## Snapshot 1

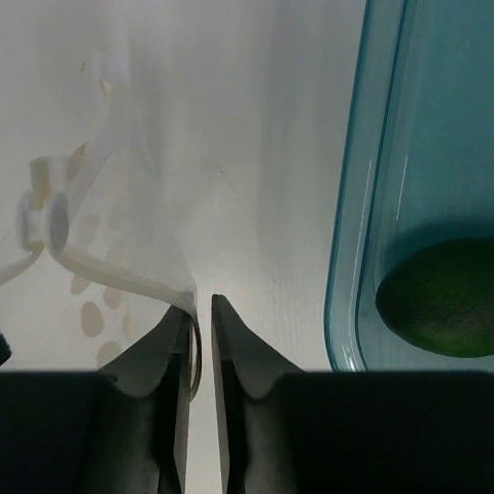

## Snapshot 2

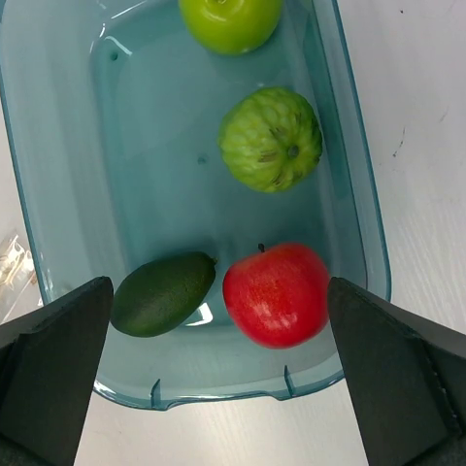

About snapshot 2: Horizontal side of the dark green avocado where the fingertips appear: right
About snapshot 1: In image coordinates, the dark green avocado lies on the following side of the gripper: right.
